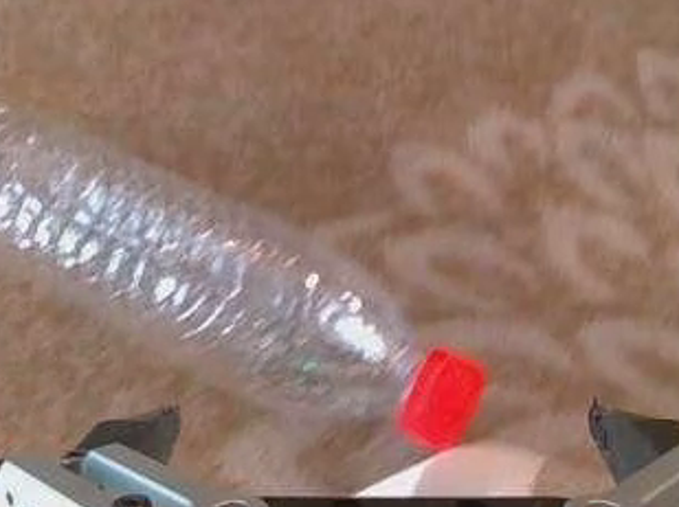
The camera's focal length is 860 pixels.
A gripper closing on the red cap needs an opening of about 25 millimeters.
